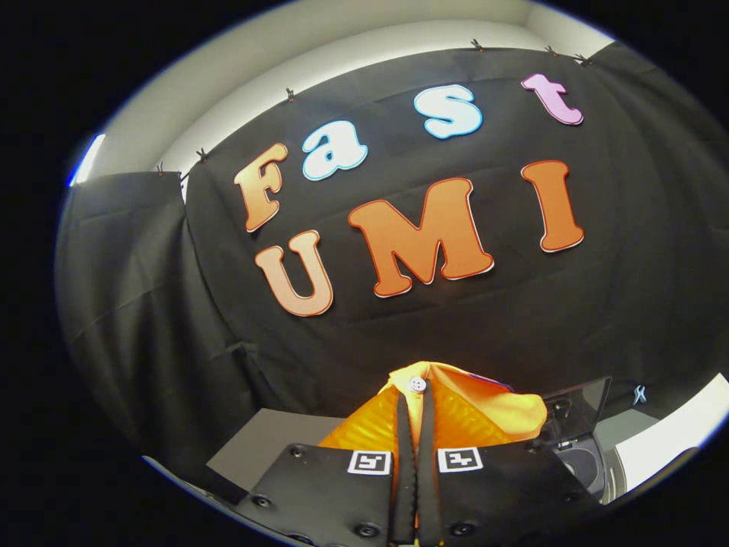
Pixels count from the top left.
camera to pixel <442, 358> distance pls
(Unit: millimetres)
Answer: roughly 790 mm
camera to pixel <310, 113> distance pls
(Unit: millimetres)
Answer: roughly 753 mm
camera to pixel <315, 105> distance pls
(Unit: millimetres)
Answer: roughly 740 mm
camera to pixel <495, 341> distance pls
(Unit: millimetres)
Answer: roughly 722 mm
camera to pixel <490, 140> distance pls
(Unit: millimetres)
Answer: roughly 586 mm
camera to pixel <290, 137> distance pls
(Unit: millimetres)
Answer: roughly 794 mm
